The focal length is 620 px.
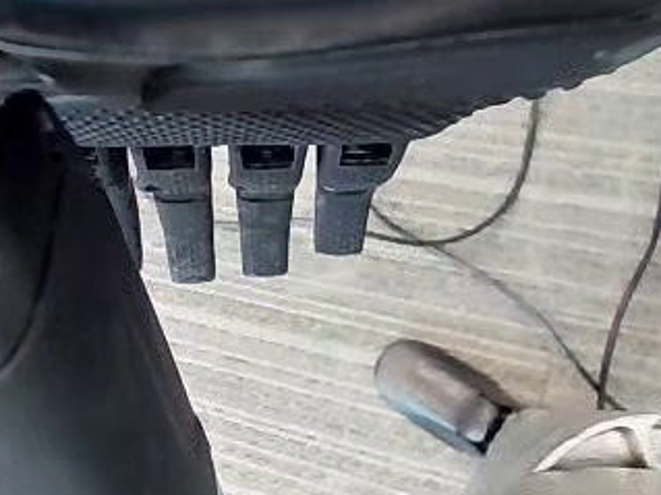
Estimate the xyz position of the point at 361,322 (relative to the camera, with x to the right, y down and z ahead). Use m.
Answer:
(0.028, 0.072, 0.640)

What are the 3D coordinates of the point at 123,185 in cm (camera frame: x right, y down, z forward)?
(-4.7, -1.4, 13.5)

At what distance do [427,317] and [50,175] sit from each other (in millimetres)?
588

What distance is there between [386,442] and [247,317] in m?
0.175

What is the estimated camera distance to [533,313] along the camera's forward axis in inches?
24.79

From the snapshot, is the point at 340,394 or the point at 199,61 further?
the point at 340,394

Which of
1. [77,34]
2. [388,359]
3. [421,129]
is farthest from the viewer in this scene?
[388,359]

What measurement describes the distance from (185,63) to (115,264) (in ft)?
0.084

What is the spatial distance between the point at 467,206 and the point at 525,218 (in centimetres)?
5.3

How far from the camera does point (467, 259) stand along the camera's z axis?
2.091 ft

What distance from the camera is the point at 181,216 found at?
0.517 ft

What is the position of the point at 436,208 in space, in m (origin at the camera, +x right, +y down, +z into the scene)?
(0.101, -0.040, 0.642)

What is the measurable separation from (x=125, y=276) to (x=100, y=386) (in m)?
0.014

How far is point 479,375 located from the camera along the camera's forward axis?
0.622 metres

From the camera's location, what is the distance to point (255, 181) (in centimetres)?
14.5

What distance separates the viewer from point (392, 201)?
0.646 meters

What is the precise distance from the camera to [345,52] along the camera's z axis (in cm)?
6.7

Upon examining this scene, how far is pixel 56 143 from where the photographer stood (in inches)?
2.64

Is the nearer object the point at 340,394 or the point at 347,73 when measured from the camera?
the point at 347,73

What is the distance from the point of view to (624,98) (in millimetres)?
641

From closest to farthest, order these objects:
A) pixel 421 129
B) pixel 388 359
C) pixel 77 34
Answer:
pixel 77 34 < pixel 421 129 < pixel 388 359

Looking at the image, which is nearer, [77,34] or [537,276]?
[77,34]

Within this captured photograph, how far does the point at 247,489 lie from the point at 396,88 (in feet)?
2.056
